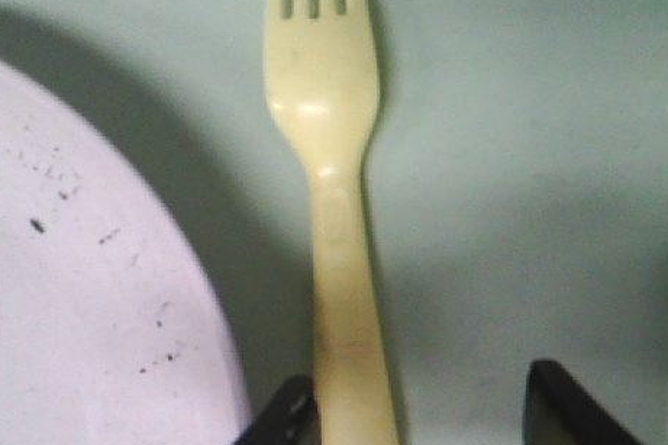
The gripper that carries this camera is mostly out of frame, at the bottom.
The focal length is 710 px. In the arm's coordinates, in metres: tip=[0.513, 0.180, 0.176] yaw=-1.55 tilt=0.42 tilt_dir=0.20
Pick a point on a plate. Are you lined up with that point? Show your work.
Plate: at (99, 393)
Spot straight below the gripper: (449, 376)
Error right in the image: about -0.079 m
Error up in the image: about -0.001 m
Image right, in the arm's axes = (cos(yaw), sin(yaw)) = (cos(-1.55), sin(-1.55)) = (0.021, -1.000)
Image up, in the arm's axes = (-sin(yaw), cos(yaw)) = (1.000, 0.021)
Move = error right * image right + error up * image up = -0.079 * (0.021, -1.000) + (-0.001) * (1.000, 0.021) = (-0.003, 0.079) m
Target = tip + move = (0.513, 0.180) + (-0.003, 0.079) = (0.510, 0.259) m
Distance to move = sqrt((-0.003)^2 + 0.079^2) = 0.079 m
Lined up (within 0.02 m)? 0.079 >= 0.02, so no
